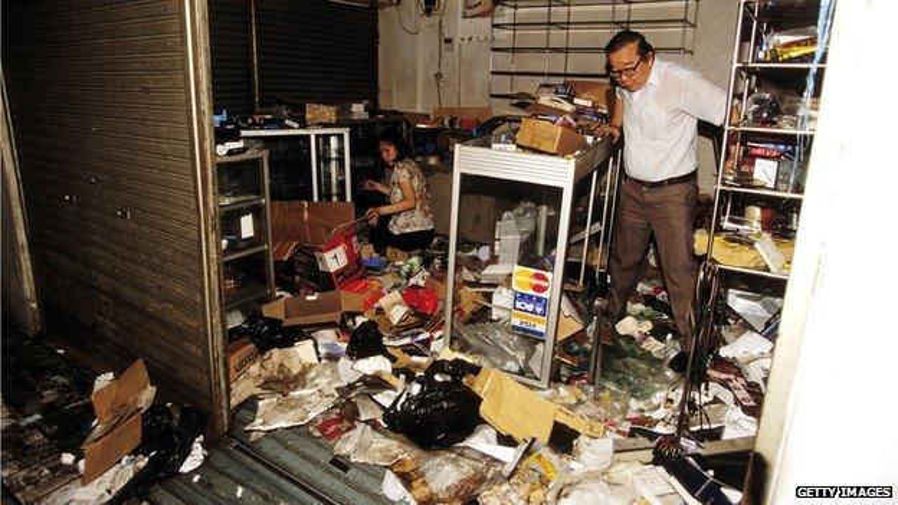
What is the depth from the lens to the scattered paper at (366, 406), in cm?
344.9
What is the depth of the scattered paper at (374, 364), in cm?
379.1
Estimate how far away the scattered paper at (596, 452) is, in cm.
302.8
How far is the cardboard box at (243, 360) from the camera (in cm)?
379.1
